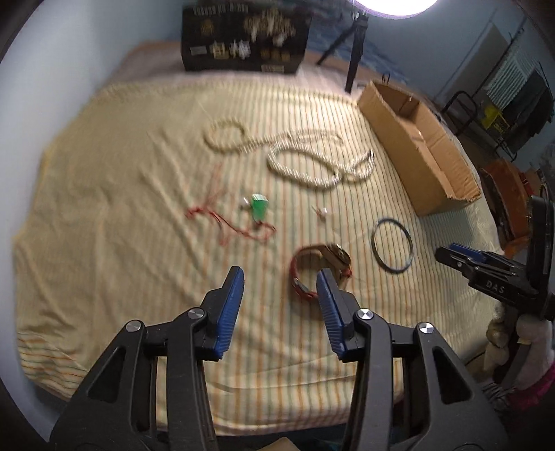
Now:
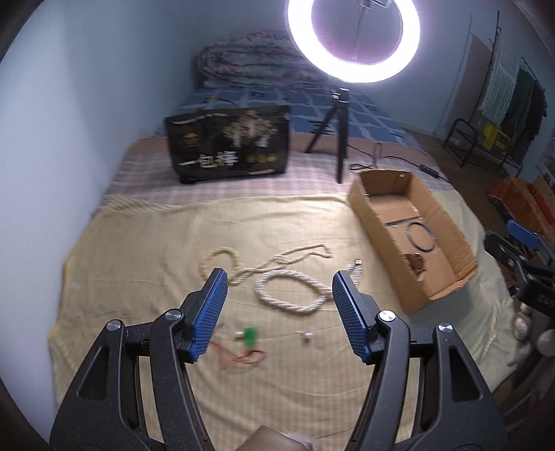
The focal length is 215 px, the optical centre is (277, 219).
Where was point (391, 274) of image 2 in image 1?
[403, 173]
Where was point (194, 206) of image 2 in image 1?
[201, 86]
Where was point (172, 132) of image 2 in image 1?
[187, 22]
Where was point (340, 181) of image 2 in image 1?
[349, 92]
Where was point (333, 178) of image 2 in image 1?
[343, 88]
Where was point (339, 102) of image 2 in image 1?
[359, 21]
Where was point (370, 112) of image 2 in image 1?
[377, 55]
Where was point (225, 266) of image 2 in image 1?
[232, 135]
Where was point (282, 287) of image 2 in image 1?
[295, 161]
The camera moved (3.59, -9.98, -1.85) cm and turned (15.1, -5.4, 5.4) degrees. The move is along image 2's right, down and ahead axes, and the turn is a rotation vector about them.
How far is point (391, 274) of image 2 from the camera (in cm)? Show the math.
Match in image 1: (403, 173)
Lens distortion: too large to triangulate
Depth ≈ 28.8 cm
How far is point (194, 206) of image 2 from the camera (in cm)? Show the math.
Match in image 1: (201, 86)
Lens distortion: too large to triangulate
Depth ≈ 36.1 cm
